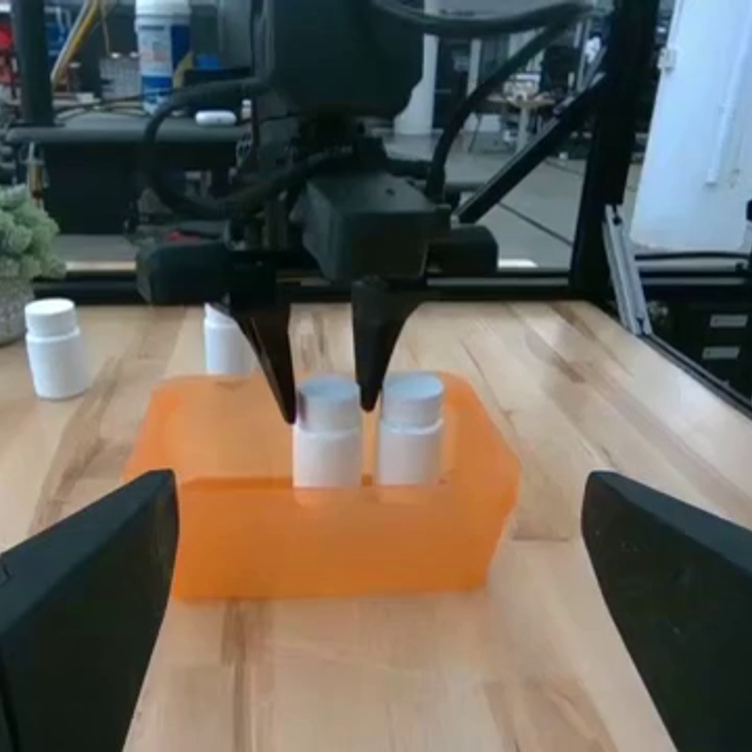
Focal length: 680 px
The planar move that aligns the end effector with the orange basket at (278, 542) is 3.2 centimetres left and 13.0 centimetres down.
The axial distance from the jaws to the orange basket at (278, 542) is 18.6 centimetres.
